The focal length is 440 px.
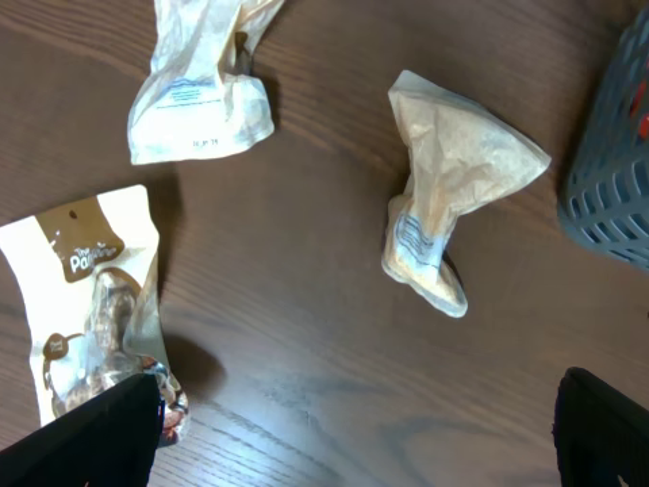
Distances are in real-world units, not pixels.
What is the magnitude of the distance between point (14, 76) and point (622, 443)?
1.735ft

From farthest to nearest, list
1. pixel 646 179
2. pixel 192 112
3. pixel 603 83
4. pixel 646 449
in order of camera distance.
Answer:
pixel 603 83 > pixel 192 112 > pixel 646 179 > pixel 646 449

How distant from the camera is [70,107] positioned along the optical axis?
41.6 centimetres

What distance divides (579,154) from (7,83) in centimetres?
53.8

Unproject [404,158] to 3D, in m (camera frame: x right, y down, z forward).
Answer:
(0.075, -0.078, 0.408)

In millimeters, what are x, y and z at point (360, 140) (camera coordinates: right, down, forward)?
(34, -97, 411)

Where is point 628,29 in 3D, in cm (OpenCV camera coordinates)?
(27.5, -19.4, 39.0)

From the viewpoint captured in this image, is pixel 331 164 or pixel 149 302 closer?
pixel 149 302

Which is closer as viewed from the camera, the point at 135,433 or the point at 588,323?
the point at 135,433

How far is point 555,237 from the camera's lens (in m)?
0.397

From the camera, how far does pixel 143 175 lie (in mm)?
407

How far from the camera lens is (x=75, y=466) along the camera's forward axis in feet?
0.221

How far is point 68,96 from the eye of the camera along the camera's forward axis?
0.417 meters

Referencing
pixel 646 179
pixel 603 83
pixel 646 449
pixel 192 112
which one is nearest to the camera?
pixel 646 449

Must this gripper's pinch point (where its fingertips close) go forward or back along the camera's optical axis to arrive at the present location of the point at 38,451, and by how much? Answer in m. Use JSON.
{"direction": "back", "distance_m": 0.033}

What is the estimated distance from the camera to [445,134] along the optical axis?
0.364 m

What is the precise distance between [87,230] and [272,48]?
23.9 cm

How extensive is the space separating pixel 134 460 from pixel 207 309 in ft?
1.023

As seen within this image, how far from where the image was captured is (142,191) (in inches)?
13.67

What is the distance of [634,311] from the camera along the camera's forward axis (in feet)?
1.273

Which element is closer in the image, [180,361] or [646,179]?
[646,179]

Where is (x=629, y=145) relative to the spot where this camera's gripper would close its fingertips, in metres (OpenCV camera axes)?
(0.199, -0.098, 0.187)

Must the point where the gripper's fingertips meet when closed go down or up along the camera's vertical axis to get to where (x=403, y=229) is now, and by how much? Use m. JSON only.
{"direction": "up", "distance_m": 0.045}

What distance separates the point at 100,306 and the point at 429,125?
0.303 metres

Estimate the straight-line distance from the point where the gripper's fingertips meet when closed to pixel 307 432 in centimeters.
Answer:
30.8

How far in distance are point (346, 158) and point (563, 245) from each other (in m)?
0.213

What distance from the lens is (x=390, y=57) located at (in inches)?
16.61
